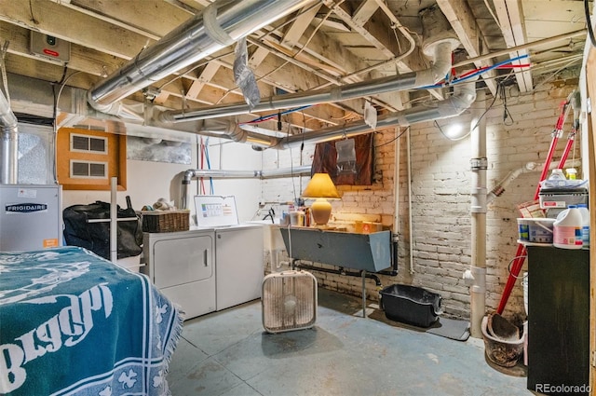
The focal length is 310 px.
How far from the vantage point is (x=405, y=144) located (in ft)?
12.4

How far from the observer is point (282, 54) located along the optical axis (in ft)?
6.64

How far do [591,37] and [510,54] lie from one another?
1.07 meters

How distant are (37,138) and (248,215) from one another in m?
3.10

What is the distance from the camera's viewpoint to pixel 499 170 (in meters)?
3.10

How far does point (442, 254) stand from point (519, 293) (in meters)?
0.77

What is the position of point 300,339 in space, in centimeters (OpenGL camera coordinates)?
(2, -139, -300)

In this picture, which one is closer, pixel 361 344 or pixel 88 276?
pixel 88 276

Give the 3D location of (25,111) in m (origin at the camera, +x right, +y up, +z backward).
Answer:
(-2.36, 0.75, -2.66)

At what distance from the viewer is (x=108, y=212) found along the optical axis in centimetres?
315

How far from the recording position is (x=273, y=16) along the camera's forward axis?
4.00 ft

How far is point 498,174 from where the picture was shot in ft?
10.2

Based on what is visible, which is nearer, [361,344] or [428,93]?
[361,344]

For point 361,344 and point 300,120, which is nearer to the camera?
point 361,344

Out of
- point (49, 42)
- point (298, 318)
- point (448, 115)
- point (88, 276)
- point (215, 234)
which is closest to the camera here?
point (88, 276)

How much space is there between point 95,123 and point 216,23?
243 cm

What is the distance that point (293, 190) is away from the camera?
197 inches

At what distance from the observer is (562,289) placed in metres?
1.98

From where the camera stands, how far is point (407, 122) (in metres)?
3.03

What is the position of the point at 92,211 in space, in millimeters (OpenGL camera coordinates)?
(-2092, -133, -3123)

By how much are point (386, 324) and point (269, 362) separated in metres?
1.41

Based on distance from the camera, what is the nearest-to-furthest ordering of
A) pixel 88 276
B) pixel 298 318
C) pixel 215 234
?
pixel 88 276 → pixel 298 318 → pixel 215 234

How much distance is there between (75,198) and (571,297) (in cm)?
475
